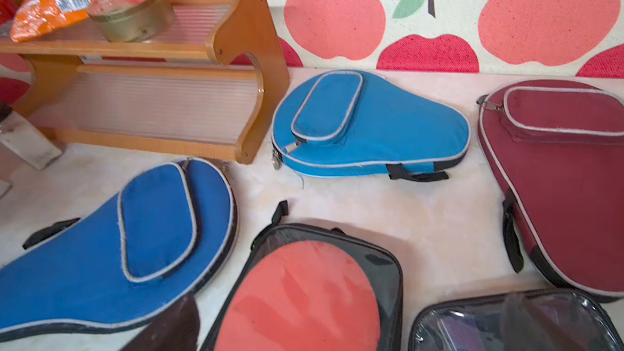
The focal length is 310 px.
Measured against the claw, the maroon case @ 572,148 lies right.
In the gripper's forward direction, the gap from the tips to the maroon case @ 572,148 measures 26.2 cm.
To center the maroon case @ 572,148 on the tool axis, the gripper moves 26.3 cm right and 8.8 cm down.
